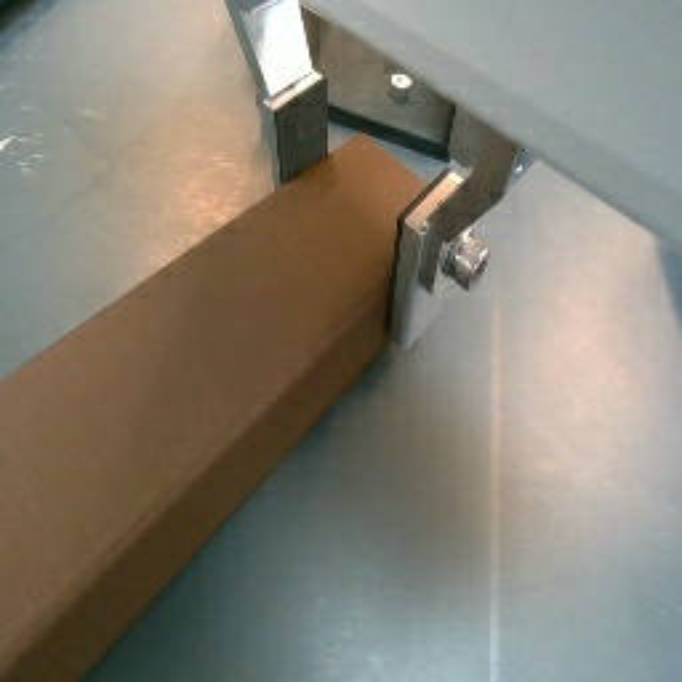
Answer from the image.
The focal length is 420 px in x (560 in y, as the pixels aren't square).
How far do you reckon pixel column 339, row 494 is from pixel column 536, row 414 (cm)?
About 7.5 cm apart.

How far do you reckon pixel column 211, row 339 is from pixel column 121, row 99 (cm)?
About 13.1 cm apart.

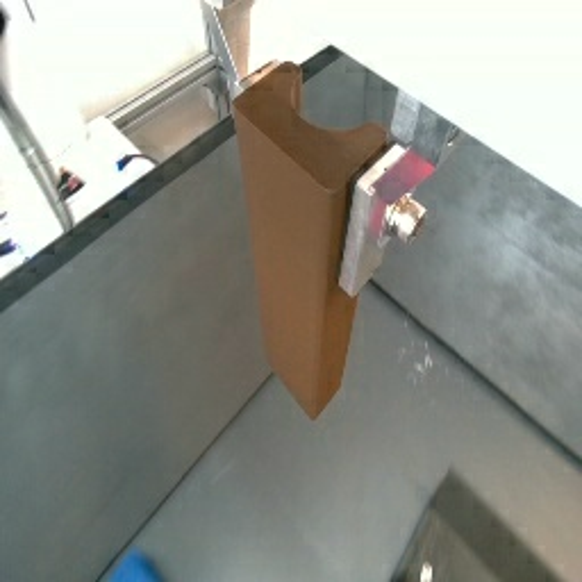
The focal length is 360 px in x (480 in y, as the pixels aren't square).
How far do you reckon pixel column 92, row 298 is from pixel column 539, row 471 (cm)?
About 49.7 cm apart.

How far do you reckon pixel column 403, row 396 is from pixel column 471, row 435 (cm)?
About 8.2 cm apart.

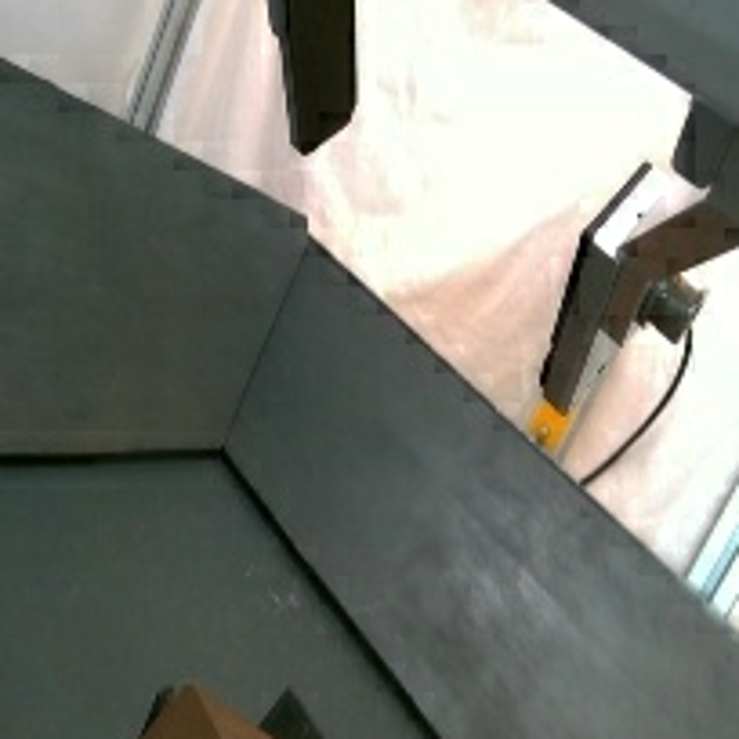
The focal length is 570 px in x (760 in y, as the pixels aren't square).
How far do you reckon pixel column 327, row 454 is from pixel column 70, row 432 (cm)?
About 20.4 cm apart.

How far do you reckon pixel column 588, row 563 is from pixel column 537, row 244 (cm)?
About 25.8 cm apart.

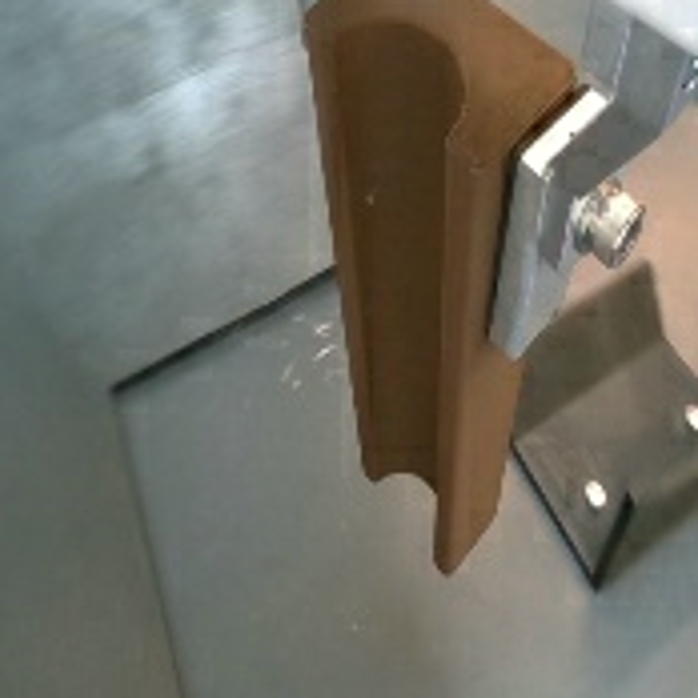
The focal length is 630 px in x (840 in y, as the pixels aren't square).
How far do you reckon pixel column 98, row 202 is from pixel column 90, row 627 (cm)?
About 19.4 cm apart.

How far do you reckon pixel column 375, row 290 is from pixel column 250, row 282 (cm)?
About 25.4 cm apart.

